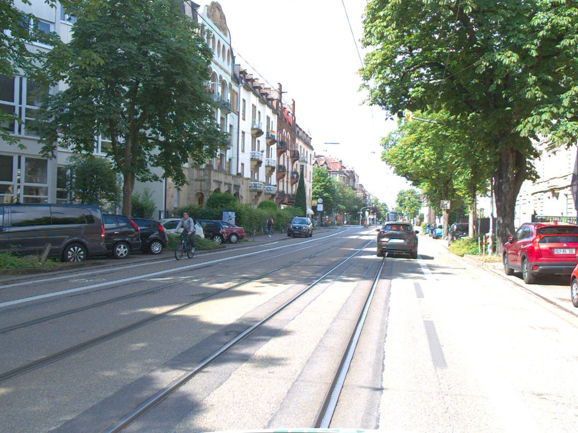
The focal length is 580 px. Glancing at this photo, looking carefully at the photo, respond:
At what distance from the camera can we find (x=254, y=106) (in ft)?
234

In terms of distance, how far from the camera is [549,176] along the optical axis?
5475 cm

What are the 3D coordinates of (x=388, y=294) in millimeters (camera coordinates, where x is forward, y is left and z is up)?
(12106, -2056, -1554)

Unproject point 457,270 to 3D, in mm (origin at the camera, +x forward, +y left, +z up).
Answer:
(19414, -5620, -1728)

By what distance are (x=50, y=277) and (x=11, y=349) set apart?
896 cm

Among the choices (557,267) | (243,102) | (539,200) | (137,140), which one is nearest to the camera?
(557,267)

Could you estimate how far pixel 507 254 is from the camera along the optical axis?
19.1m

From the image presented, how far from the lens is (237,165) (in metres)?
64.5

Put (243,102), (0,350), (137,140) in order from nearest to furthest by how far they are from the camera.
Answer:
(0,350), (137,140), (243,102)

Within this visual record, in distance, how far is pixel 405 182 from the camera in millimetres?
75222

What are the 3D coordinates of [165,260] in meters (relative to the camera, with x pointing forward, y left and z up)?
(21.91, 4.65, -1.57)

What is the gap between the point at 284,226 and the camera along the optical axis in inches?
2373

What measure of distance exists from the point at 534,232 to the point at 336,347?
11.2 metres

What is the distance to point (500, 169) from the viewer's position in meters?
24.0

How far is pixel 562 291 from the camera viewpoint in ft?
46.8

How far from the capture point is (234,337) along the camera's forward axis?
24.7ft

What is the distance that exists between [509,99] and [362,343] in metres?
15.7

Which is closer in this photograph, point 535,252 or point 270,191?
point 535,252

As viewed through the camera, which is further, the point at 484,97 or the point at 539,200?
the point at 539,200

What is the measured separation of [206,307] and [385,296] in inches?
153

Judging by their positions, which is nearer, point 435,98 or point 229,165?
point 435,98

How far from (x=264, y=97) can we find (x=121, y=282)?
66672 mm

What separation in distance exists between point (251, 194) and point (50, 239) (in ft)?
169
